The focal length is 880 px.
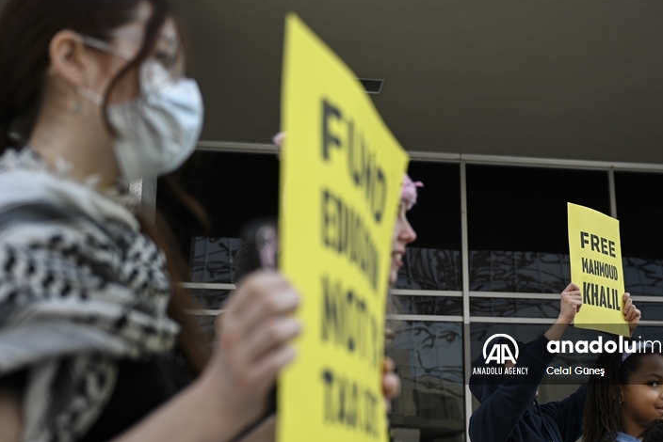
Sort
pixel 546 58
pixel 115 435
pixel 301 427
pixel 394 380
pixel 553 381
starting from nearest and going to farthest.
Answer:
1. pixel 301 427
2. pixel 115 435
3. pixel 394 380
4. pixel 546 58
5. pixel 553 381

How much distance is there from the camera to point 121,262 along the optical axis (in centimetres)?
124

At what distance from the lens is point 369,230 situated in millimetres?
1296

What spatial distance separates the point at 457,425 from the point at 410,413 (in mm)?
553

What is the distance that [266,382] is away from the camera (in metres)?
0.97

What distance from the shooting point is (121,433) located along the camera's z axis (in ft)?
3.94

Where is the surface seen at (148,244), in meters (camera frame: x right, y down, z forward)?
(-0.28, 0.04, 1.37)

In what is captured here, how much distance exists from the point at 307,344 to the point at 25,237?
14.8 inches

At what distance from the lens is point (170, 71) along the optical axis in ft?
4.51

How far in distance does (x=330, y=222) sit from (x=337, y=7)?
5.57 meters

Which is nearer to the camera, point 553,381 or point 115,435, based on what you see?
point 115,435

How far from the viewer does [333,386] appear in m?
1.10

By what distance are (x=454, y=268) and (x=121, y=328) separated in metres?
8.02

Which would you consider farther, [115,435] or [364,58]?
[364,58]

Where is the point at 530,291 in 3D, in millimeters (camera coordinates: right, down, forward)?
(2068, 728, 9047)

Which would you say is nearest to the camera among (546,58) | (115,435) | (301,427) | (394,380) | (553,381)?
(301,427)

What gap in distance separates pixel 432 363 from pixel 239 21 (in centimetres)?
378

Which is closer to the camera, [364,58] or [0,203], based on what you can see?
[0,203]

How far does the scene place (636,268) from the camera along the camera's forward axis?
9.23 m

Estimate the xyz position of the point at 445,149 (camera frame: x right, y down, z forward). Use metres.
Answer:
(1.19, -0.75, 9.19)

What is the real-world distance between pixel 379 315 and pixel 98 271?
40 centimetres

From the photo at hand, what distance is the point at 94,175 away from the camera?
1348mm

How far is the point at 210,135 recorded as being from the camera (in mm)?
8978
